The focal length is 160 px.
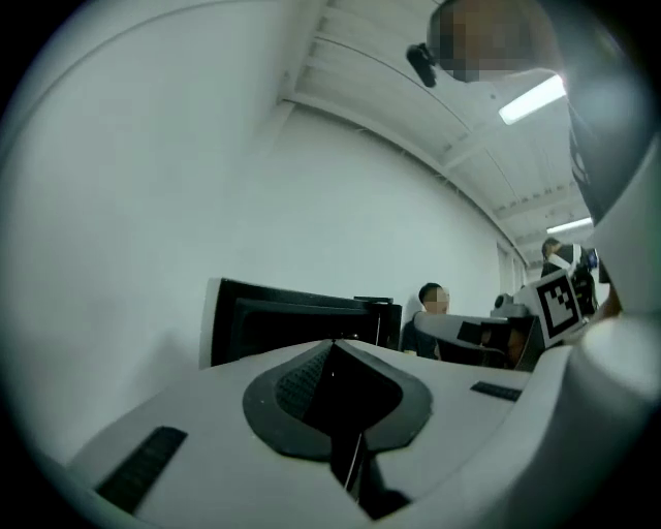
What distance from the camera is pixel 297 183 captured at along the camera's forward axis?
1.036 metres

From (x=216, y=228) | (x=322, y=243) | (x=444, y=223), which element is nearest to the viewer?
(x=216, y=228)

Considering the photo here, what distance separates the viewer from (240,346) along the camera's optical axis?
16.3cm

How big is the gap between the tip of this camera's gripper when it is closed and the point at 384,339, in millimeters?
330

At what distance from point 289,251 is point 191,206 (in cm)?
58.7

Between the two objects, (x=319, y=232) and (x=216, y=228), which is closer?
(x=216, y=228)

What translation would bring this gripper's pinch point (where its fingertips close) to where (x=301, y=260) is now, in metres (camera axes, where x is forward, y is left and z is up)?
(0.871, 0.206, 0.067)

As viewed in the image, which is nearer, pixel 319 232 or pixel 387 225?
pixel 319 232

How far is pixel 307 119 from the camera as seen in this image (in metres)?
1.142

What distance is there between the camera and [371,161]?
1.287 meters

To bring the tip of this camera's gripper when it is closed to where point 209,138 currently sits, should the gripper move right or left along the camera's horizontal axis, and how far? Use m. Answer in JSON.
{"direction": "left", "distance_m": 0.522}

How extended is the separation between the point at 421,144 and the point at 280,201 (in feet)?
5.666

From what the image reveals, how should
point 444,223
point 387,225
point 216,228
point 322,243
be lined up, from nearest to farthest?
point 216,228
point 322,243
point 387,225
point 444,223

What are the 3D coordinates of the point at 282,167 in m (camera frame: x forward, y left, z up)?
(1.011, 0.364, 0.698)

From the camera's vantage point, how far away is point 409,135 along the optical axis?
1.335 meters

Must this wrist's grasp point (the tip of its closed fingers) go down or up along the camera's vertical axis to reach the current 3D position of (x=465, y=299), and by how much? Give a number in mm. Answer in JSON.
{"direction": "down", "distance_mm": 378}

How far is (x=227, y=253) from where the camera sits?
31.69 inches

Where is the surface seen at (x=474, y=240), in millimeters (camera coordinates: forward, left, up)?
(1726, -1993, 319)

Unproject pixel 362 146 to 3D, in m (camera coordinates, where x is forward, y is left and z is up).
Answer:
(1.283, -0.287, 1.126)

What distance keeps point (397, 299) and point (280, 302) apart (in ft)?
3.799

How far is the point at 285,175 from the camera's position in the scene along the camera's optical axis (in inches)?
39.90

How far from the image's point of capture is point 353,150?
1.243m

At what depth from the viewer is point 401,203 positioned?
4.355 feet

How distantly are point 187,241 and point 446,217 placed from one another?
7.384ft

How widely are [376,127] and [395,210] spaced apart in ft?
2.879

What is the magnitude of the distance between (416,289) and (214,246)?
1532 mm

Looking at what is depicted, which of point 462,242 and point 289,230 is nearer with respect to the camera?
point 289,230
